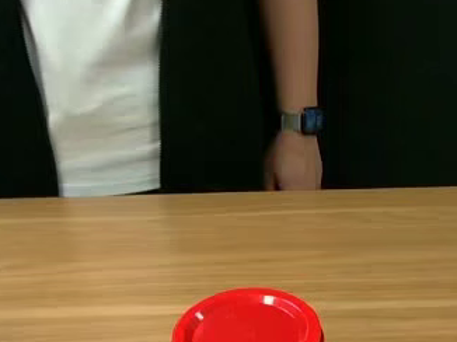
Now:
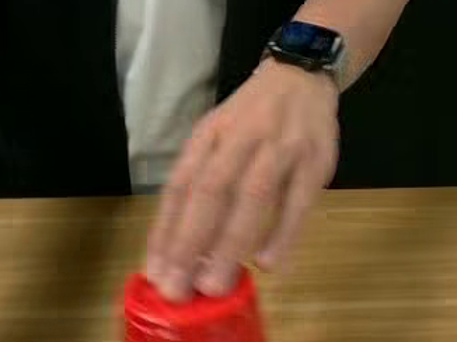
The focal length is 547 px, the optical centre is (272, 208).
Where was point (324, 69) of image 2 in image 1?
moved
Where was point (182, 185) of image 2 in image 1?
moved
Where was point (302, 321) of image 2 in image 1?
hidden
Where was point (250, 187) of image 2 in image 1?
moved
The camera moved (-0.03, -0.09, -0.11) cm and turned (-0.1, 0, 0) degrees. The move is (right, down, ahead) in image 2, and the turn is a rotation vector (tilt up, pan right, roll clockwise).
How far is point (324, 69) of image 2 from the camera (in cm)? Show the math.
Same point in image 1: it moved, so can't triangulate
Estimated depth ≈ 34.4 cm
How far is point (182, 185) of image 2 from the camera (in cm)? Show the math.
Same point in image 1: it moved, so can't triangulate
Estimated depth ≈ 28.1 cm
